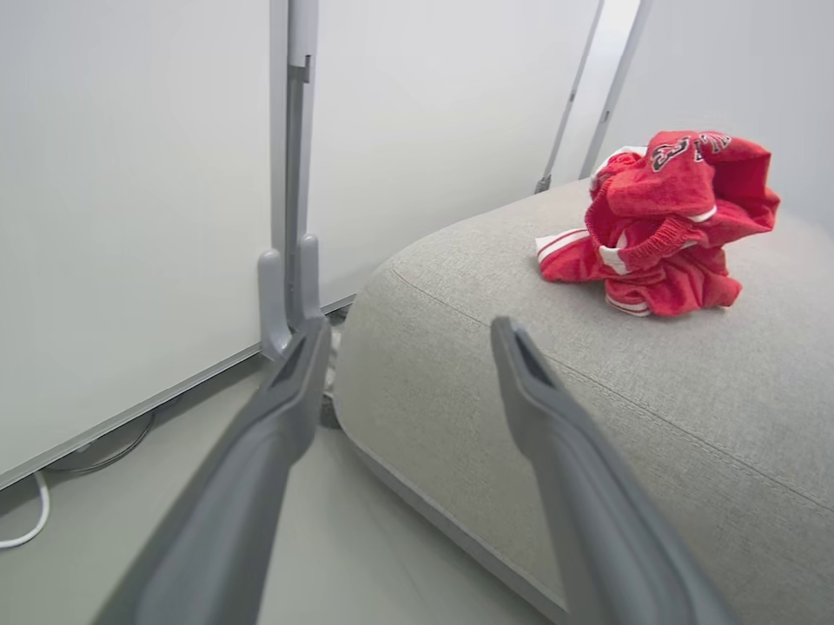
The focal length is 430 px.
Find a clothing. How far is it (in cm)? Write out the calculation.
Location: (660, 234)
Edge pixels: (622, 311), (697, 131)
Size in the image = sqrt((697 - 622)^2 + (311 - 131)^2) = 195 px
Actual size: about 15.2 cm
Distance = focal length * actual size / size in the image = 430 * 15.2 / 195 = 33.5 cm
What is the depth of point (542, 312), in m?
0.380
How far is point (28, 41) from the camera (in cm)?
32.6
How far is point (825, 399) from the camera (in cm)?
31.6
